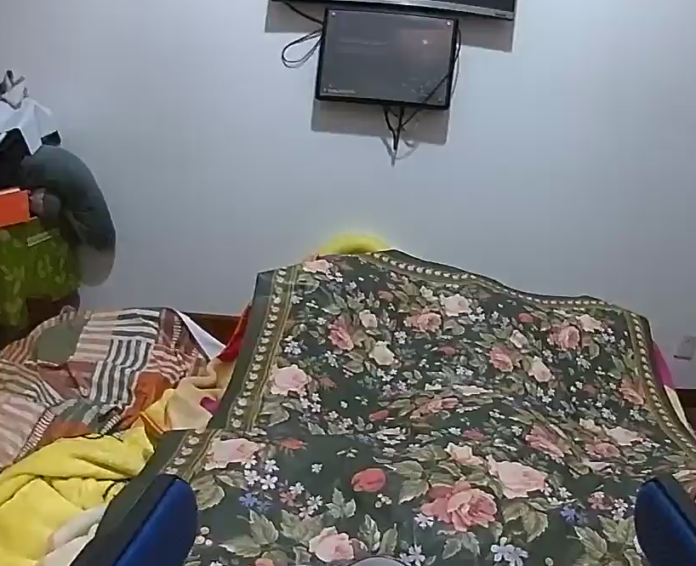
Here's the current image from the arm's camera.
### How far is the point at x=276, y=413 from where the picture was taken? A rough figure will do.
The depth is 0.6 meters.

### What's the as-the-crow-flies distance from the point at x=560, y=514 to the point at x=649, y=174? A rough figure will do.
Looks like 1.5 meters.

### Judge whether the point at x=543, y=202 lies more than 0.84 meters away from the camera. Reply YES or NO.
YES.

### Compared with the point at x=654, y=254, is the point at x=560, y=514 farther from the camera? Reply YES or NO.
NO.

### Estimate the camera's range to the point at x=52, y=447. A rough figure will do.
The camera is 0.5 meters from the point at x=52, y=447.

